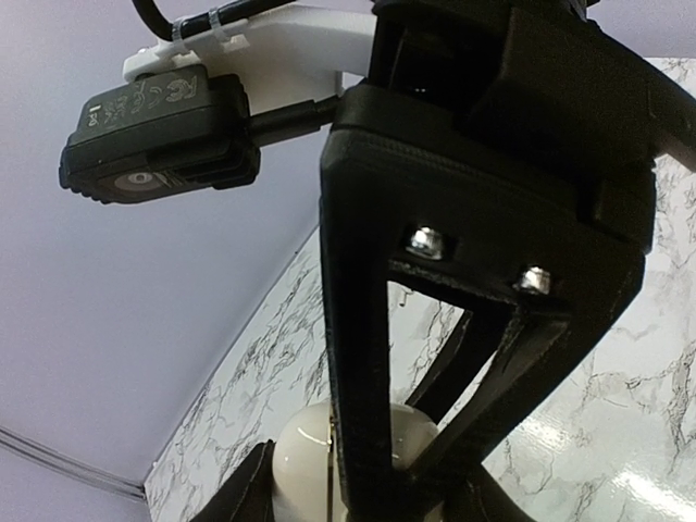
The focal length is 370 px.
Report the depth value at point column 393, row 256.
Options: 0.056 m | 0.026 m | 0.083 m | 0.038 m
0.056 m
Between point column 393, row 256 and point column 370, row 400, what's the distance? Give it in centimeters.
2.6 cm
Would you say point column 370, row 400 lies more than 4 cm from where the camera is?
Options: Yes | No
Yes
